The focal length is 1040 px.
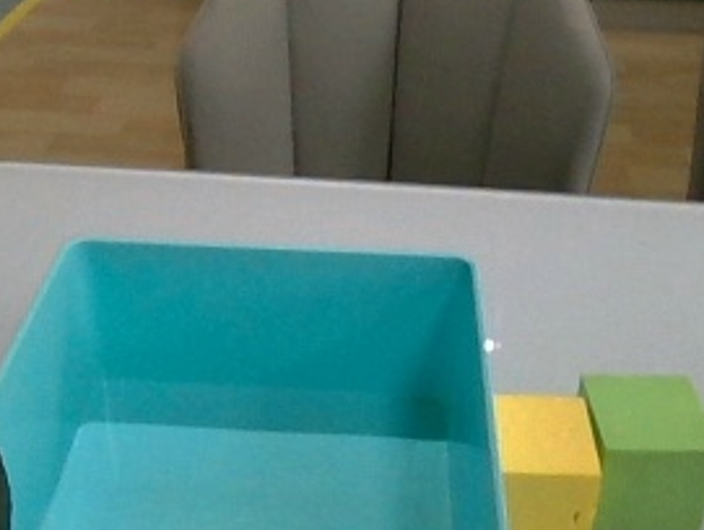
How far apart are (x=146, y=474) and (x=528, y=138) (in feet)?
1.788

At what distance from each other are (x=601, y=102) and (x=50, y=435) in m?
0.615

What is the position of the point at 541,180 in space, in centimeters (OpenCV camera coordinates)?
(18.1, -8.1, 99.9)

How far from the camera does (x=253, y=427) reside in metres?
0.628

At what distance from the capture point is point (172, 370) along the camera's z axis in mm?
650

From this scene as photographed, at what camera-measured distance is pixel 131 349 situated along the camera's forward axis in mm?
643

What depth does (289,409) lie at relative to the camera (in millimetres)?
641

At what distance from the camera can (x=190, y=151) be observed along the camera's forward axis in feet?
3.240

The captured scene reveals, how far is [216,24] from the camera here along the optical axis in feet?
3.132

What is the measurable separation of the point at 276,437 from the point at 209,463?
0.147 ft

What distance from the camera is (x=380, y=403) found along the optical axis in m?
0.649

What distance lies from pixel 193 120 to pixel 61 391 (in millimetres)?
442

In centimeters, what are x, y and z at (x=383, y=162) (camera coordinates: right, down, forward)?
(3.0, -10.1, 102.7)

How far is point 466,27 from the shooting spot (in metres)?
0.983

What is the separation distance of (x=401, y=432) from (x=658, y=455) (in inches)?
6.25

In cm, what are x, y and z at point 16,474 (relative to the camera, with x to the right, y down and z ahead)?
(-17.0, 10.6, 52.0)

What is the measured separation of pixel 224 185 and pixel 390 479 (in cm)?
44.1

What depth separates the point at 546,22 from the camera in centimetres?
96.4
